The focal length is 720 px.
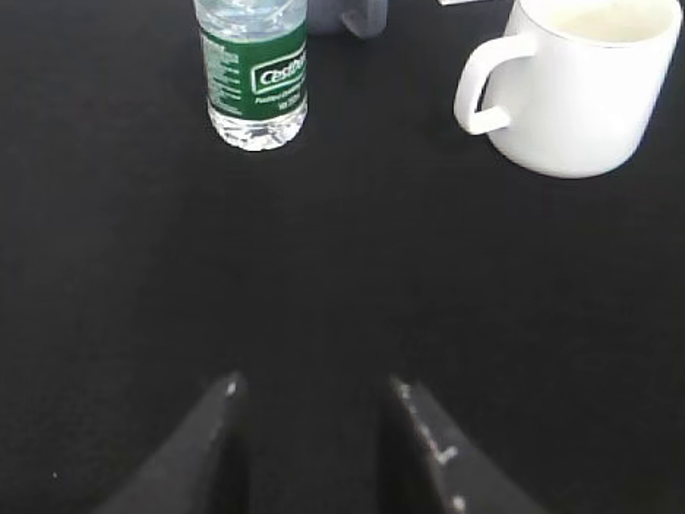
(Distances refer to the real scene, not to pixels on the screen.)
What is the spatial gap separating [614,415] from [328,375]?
12.1 cm

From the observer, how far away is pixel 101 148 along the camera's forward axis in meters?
0.41

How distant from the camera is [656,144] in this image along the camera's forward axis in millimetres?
434

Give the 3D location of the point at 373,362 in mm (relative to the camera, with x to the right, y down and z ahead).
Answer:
(14, 47, 326)

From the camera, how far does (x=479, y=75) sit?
1.237 ft

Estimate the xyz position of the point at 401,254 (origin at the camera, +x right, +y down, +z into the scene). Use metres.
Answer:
(0.030, -0.002, 0.369)

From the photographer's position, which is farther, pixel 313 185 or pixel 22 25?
pixel 22 25

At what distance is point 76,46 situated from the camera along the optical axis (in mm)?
478

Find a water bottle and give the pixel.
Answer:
(253,32)

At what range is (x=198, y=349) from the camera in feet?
1.07

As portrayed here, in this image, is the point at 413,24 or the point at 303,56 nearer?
the point at 303,56

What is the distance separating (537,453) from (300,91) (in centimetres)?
22.9

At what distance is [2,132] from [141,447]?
229 millimetres

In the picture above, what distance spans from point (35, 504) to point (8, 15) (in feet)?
1.21

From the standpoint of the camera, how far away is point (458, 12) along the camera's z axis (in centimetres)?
52.3

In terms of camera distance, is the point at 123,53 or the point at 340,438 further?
the point at 123,53

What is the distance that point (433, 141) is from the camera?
16.88 inches

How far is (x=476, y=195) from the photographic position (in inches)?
15.72
